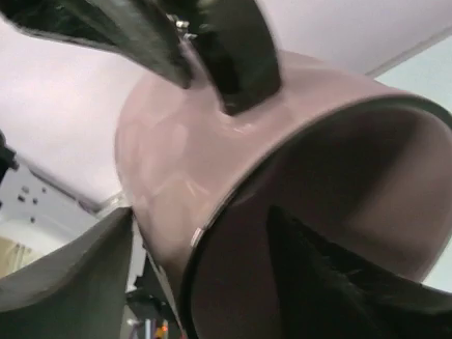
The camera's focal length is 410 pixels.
1. Depth estimate for the spot at pixel column 406, row 134, please. Measure in m.
0.13 m
2. Relative to the spot at pixel column 397, row 131, how far back does the spot at pixel column 100, row 197 sit? Measure in m.
0.75 m
3. Guess how far the spot at pixel column 172, row 61 is from the lens. Measure in m.
0.10 m
